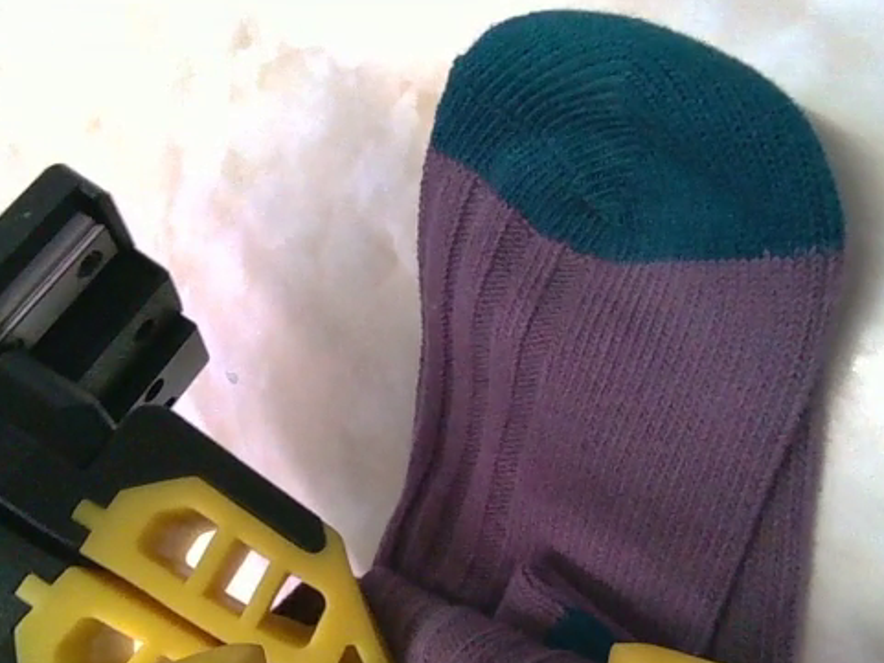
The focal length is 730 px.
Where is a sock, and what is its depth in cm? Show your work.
Position in the image: (631, 217)
Edges: (587, 612), (655, 26)
Apparent size = √((655 − 587)² + (612 − 26)²) = 590 px
Physical size ≈ 9.8 cm
Depth = focal length × physical size / apparent size = 730 × 9.8 / 590 = 12.1 cm
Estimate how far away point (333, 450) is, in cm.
19.0
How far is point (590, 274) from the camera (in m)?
0.129
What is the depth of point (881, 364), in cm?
10.6
